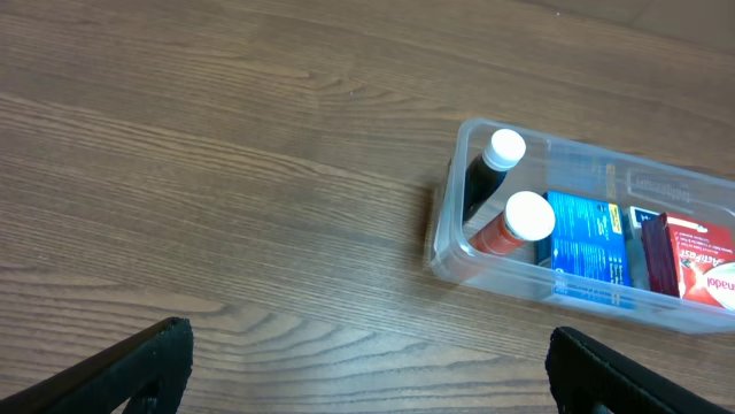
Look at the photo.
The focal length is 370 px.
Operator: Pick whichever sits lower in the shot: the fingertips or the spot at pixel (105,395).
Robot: The spot at pixel (105,395) is lower in the shot.
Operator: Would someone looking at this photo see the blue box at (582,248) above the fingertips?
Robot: Yes.
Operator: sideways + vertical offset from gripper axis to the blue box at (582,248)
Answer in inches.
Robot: Move the gripper 8.4 in to the right and 4.9 in down.
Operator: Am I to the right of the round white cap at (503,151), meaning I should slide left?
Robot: No.
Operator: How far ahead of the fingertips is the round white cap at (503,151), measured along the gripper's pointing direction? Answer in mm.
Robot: Around 217 mm forward.
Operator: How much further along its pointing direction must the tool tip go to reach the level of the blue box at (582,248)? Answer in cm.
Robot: The blue box at (582,248) is 24.1 cm ahead.
